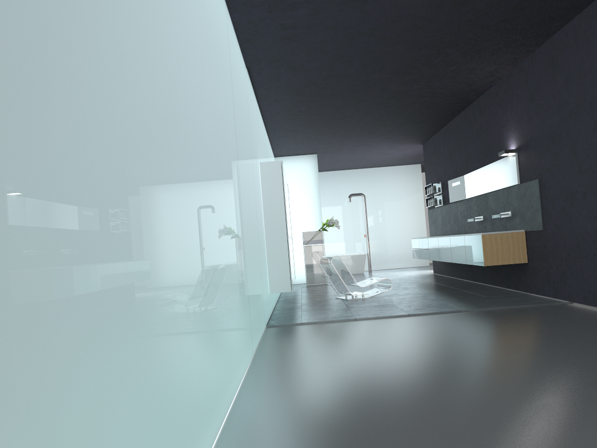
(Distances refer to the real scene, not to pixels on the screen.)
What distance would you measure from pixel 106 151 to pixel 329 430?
2211 millimetres

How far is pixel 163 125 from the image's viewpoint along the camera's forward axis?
2447mm

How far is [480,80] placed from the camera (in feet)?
30.2

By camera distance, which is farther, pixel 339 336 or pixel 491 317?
pixel 491 317

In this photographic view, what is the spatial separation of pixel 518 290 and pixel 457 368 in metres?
5.51

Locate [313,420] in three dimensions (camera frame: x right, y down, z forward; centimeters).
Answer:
(10, 120, 335)

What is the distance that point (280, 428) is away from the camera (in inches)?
128

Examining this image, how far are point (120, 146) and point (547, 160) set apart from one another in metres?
7.40

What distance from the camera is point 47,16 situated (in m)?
1.34

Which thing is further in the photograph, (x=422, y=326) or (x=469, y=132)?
(x=469, y=132)

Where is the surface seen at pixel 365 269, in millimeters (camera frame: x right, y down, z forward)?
(2448, 1244, 18958)

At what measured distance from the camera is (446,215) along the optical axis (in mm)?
13256

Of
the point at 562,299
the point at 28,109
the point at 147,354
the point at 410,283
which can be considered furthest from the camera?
the point at 410,283

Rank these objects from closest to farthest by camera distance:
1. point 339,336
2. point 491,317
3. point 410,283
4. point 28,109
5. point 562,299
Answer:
1. point 28,109
2. point 339,336
3. point 491,317
4. point 562,299
5. point 410,283

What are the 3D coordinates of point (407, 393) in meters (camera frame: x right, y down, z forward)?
(0.79, 1.15, 3.76)

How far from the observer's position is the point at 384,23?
21.1 feet

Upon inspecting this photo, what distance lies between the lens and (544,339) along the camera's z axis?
17.0 ft

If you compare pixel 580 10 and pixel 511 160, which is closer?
pixel 580 10

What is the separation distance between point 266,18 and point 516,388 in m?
4.72

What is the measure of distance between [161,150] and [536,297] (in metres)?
7.42

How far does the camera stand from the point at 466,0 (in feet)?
19.6

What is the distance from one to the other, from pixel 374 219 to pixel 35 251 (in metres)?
18.1

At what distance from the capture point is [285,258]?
8.68 m
